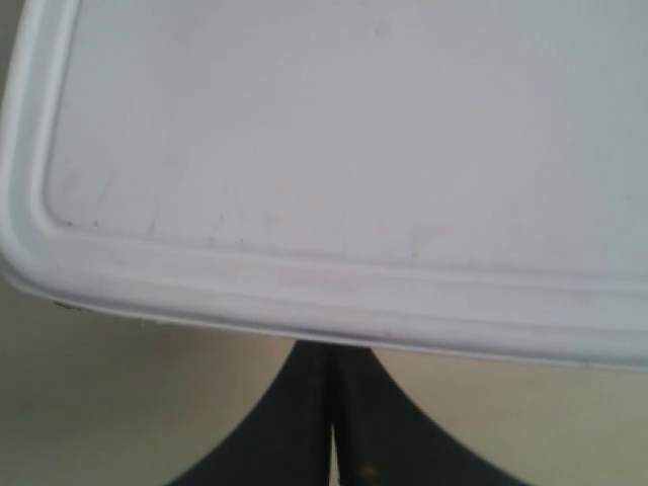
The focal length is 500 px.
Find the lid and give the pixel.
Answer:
(355, 132)

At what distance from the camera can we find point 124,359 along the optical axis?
0.588ft

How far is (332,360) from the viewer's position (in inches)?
3.90

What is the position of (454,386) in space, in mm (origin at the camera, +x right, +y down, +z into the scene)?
(41, 50, 155)

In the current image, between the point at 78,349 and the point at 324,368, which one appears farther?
the point at 78,349

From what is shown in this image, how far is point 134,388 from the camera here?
17.6 cm

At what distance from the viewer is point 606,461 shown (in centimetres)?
14.3

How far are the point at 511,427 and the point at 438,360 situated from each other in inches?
1.08

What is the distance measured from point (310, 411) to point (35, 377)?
15.0 centimetres

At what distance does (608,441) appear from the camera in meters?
0.144

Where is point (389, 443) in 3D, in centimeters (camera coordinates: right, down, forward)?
(0.9, 3.0, 6.9)

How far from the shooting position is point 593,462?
14.3cm

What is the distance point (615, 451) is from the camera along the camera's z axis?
14.3 centimetres

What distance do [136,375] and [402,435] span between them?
0.436 feet

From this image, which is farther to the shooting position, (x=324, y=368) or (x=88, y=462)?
(x=88, y=462)

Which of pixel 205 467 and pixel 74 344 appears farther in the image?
pixel 74 344

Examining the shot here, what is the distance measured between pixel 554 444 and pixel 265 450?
0.370 ft

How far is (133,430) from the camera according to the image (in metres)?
0.173
